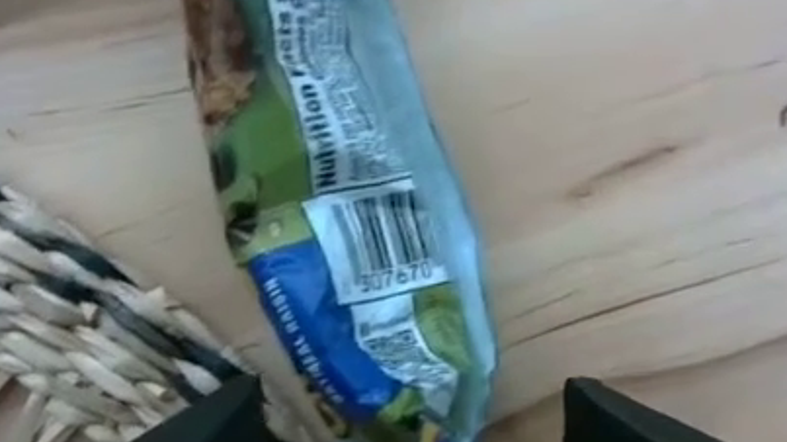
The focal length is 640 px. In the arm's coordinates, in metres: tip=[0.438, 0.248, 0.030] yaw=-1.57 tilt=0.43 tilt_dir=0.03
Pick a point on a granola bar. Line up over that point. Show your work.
Granola bar: at (334, 210)
Spot straight below the gripper: (413, 404)
Gap right in the picture: about -0.013 m
Gap up in the picture: about 0.032 m
Picture right, in the arm's axes = (cos(yaw), sin(yaw)) = (cos(-1.57), sin(-1.57)) = (0.001, -1.000)
Picture up, in the arm's axes = (-sin(yaw), cos(yaw)) = (1.000, 0.001)
Move = gap right * picture right + gap up * picture up = -0.013 * (0.001, -1.000) + 0.032 * (1.000, 0.001) = (0.032, 0.013) m
Goal = tip + move = (0.438, 0.248) + (0.032, 0.013) = (0.470, 0.261) m
Distance to move = sqrt(0.032^2 + 0.013^2) = 0.035 m
Lined up before moving (within 0.02 m)? 0.035 >= 0.02, so no
